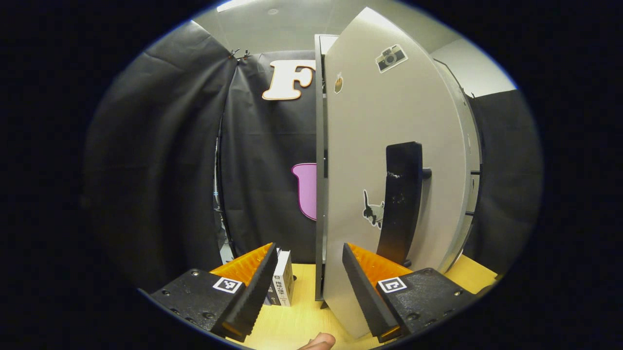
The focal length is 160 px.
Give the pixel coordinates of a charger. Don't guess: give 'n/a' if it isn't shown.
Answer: n/a
